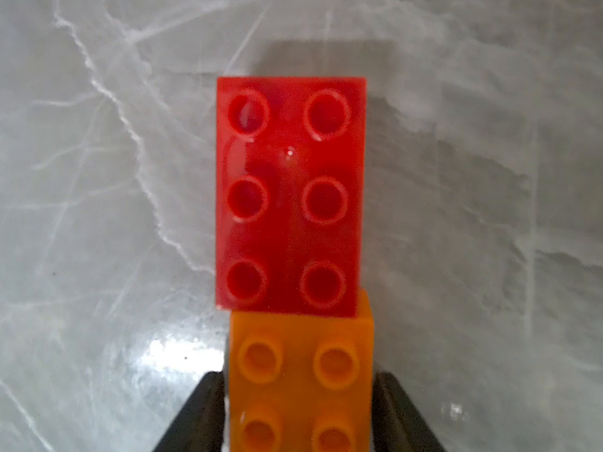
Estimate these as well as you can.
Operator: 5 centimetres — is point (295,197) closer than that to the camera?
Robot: no
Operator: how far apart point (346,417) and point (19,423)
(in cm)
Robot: 10.2
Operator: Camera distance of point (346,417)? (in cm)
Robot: 8.3
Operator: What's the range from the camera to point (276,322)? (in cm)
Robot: 8.0
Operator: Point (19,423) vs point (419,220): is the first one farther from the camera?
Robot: yes
